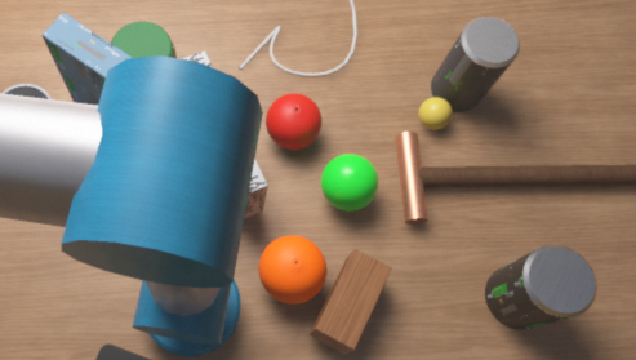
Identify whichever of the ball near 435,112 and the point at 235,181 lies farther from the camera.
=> the ball near 435,112
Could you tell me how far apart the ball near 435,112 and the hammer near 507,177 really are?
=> 0.11 m
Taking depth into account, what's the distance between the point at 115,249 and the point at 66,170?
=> 0.05 m
